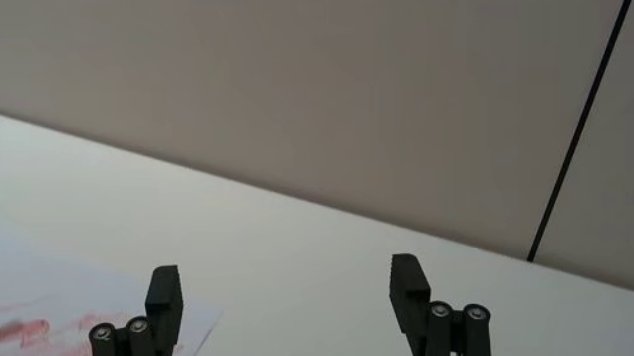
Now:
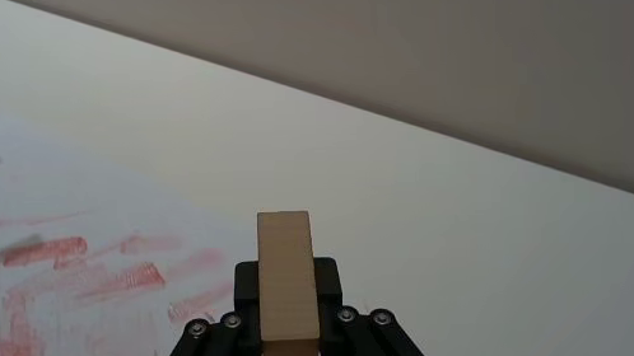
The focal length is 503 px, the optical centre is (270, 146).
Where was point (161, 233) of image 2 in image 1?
[113, 311]
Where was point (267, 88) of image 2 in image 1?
[207, 182]
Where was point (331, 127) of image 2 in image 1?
[260, 213]
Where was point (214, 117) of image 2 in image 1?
[160, 210]
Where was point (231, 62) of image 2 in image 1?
[176, 161]
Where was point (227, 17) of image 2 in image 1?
[170, 124]
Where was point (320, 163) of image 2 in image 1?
[249, 244]
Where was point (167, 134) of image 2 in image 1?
[119, 227]
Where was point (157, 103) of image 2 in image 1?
[111, 200]
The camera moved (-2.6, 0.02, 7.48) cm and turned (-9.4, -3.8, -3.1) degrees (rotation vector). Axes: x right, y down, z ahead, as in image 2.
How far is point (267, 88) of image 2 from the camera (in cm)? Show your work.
Same point in image 1: (207, 182)
Lens distortion: small
Without the rotation = (207, 182) rotated by (9.4, 3.8, 3.1) degrees = (241, 97)
Shift in x = 241 - 267 = -26 px
Pixels from centre = 241 - 270 = -29 px
Depth = (focal length * move right - pixels from centre * move ahead) / shift = (503 * (-2.6) - (-29) * 7.48) / (-26) = (-1307.8 - (-216.92)) / (-26) = -1090.88 / (-26) = 42.0 cm
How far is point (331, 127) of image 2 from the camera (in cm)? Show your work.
Same point in image 1: (260, 213)
Lens distortion: small
Without the rotation = (260, 213) rotated by (9.4, 3.8, 3.1) degrees = (292, 130)
Shift in x = 292 - 331 = -39 px
Pixels from centre = 292 - 270 = 22 px
Depth = (focal length * move right - pixels from centre * move ahead) / shift = (503 * (-2.6) - 22 * 7.48) / (-39) = (-1307.8 - 164.56) / (-39) = -1472.36 / (-39) = 37.8 cm
